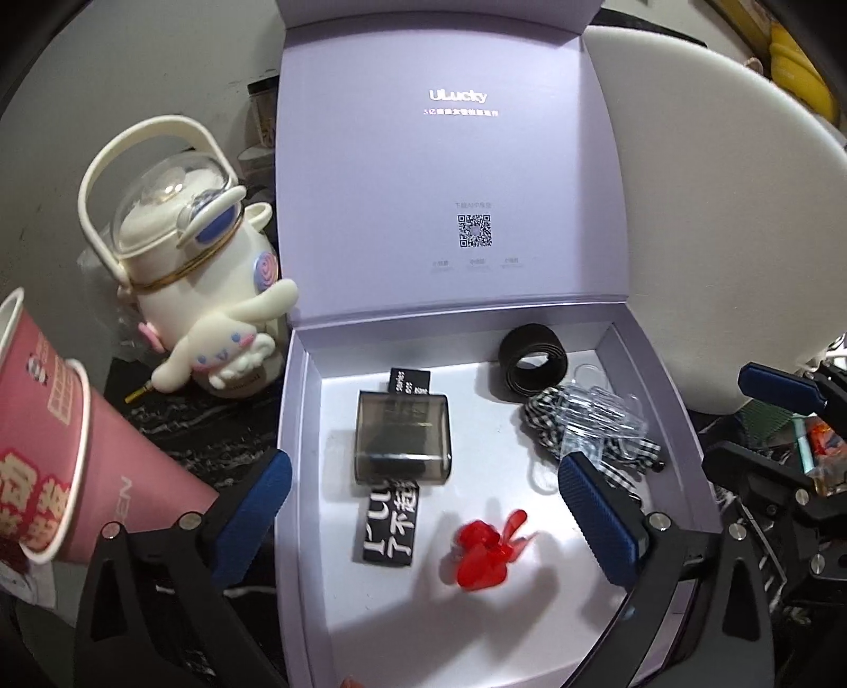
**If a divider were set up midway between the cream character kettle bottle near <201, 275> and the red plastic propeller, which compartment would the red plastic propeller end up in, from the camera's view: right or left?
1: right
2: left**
1

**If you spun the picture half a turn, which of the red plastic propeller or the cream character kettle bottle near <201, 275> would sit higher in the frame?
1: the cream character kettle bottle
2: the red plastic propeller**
2

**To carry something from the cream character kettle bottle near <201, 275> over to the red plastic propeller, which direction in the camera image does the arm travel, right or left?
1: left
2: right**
2

